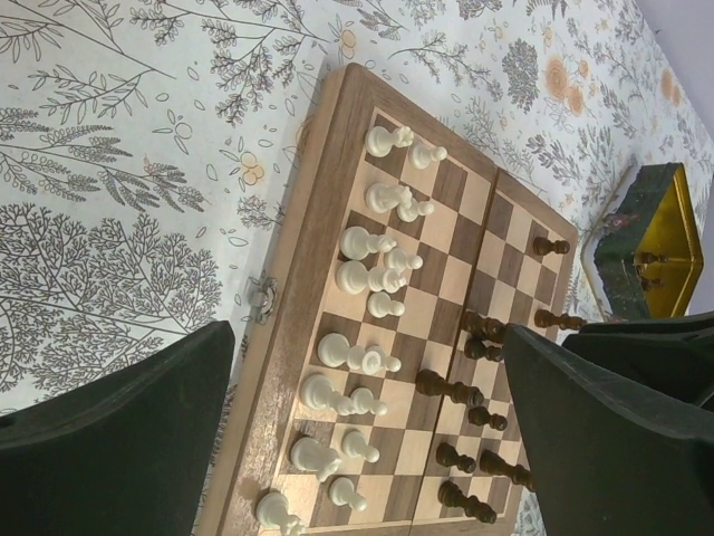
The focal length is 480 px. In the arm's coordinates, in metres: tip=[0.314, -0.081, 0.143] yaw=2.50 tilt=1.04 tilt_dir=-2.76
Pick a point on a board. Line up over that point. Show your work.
Board: at (418, 335)
Going straight down, the gripper lands at: (203, 299)
Gap right in the image ≈ 0.136 m
Gap up in the image ≈ -0.032 m
Image right, in the arm's axes = (cos(yaw), sin(yaw)) = (cos(2.50), sin(2.50)) = (-0.801, 0.598)
Image up, in the arm's axes = (-sin(yaw), cos(yaw)) = (-0.598, -0.801)
Move = gap right * image right + gap up * image up = 0.136 * (-0.801, 0.598) + (-0.032) * (-0.598, -0.801) = (-0.090, 0.107) m
Goal = tip + move = (0.314, -0.081) + (-0.090, 0.107) = (0.224, 0.026) m
Distance to move = sqrt((-0.090)^2 + 0.107^2) = 0.140 m
Already lined up (within 0.02 m)? 0.140 >= 0.02, so no
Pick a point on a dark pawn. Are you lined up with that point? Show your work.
Dark pawn: at (449, 457)
Going straight down, the gripper lands at: (203, 299)
Gap right in the image ≈ 0.165 m
Gap up in the image ≈ -0.123 m
Image right, in the arm's axes = (cos(yaw), sin(yaw)) = (cos(2.50), sin(2.50)) = (-0.801, 0.598)
Image up, in the arm's axes = (-sin(yaw), cos(yaw)) = (-0.598, -0.801)
Move = gap right * image right + gap up * image up = 0.165 * (-0.801, 0.598) + (-0.123) * (-0.598, -0.801) = (-0.059, 0.197) m
Goal = tip + move = (0.314, -0.081) + (-0.059, 0.197) = (0.255, 0.116) m
Distance to move = sqrt((-0.059)^2 + 0.197^2) = 0.206 m
Lined up (within 0.02 m)? 0.206 >= 0.02, so no
